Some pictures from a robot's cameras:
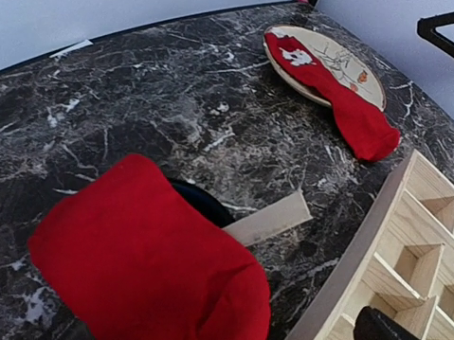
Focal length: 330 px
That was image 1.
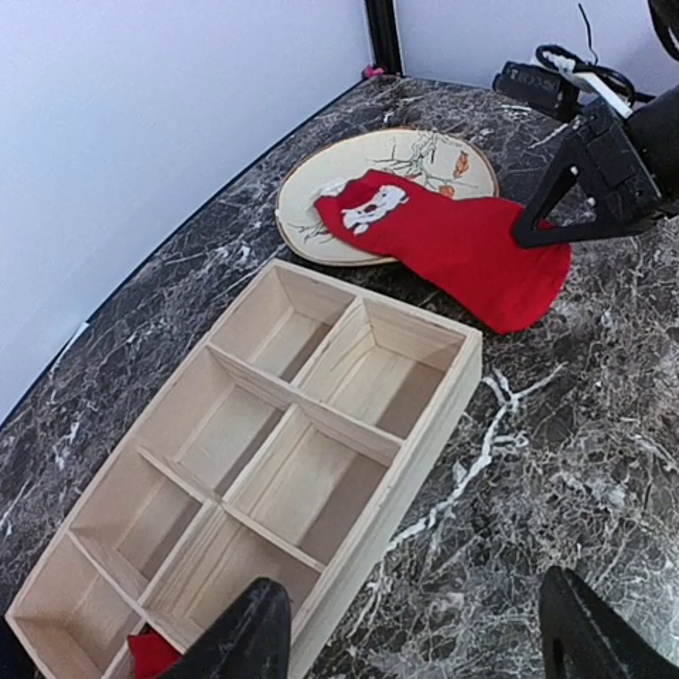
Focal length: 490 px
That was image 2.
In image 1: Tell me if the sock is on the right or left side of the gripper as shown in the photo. Right
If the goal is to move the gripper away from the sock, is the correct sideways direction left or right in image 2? Left
